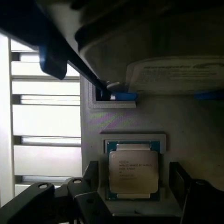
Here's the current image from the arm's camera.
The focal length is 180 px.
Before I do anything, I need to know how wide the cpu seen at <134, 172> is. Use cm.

4.3 cm.

